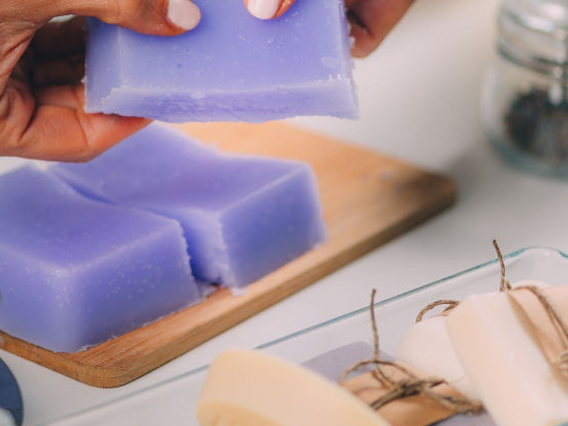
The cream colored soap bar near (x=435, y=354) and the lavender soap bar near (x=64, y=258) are 5.7 in apart.
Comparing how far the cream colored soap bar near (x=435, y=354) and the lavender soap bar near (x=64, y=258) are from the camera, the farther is the lavender soap bar.
